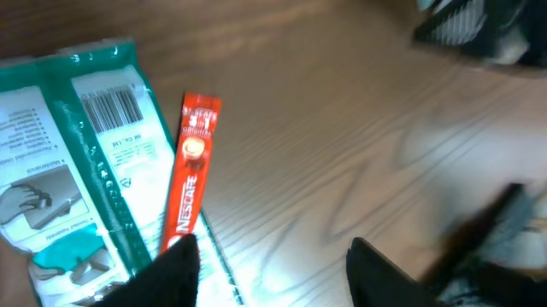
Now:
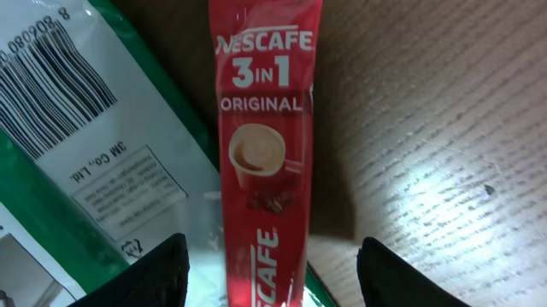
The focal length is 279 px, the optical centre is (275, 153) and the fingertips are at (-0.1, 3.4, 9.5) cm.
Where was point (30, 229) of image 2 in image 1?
[77, 163]
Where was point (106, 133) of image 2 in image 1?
[135, 129]
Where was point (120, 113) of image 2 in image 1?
[143, 123]
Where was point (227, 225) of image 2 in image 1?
[176, 173]
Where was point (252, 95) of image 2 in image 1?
[195, 128]
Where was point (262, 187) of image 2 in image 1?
[192, 160]
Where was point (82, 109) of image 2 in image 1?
[128, 118]
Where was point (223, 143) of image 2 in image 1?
[180, 142]
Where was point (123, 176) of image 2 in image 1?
[135, 147]
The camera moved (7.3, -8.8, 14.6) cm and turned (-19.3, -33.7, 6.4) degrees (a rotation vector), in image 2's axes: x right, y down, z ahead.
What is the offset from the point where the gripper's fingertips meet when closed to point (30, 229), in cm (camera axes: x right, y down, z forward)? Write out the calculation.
Same point in image 1: (77, 163)
Lens distortion: small
Without the rotation = (77, 163) rotated by (19.3, 33.7, -6.4) degrees = (262, 82)
Shift in x = 262 - 30 = 232 px
Pixels from centre = 262 - 275 = -13 px
Depth = (focal length * move right - pixels from centre * move ahead) / shift = (279 * 7.3 - (-13) * 14.6) / 232 = (2036.7 - (-189.8)) / 232 = 2226.5 / 232 = 9.6 cm
Right of the camera ~ -8.6 cm
Down from the camera ~ 2.7 cm
From the fingertips = (right, down, depth) - fingertips = (-8.6, 2.7, 9.6) - (-0.1, 3.4, 9.5) = (-8.5, -0.7, 0.1) cm
Would the fingertips close on that exact spot? no
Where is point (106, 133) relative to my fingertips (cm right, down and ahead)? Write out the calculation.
Same point in image 1: (135, 129)
Lens distortion: small
Without the rotation = (135, 129) rotated by (19.3, 33.7, -6.4) degrees = (300, 40)
Shift in x = 300 - 106 = 194 px
Pixels from centre = 300 - 275 = 25 px
Depth = (focal length * move right - pixels from centre * move ahead) / shift = (279 * 7.3 - 25 * 14.6) / 194 = (2036.7 - 365) / 194 = 1671.7 / 194 = 8.6 cm
Right of the camera = (x - centre x) * depth / focal length = (106 - 275) * 8.6 / 279 = -5.2 cm
Down from the camera = (y - centre y) * depth / focal length = (133 - 153) * 8.6 / 279 = -0.6 cm
From the fingertips = (right, down, depth) - fingertips = (-5.2, -0.6, 8.6) - (-0.1, 3.4, 9.5) = (-5.1, -4.0, -0.9) cm
Would the fingertips close on that exact spot? no
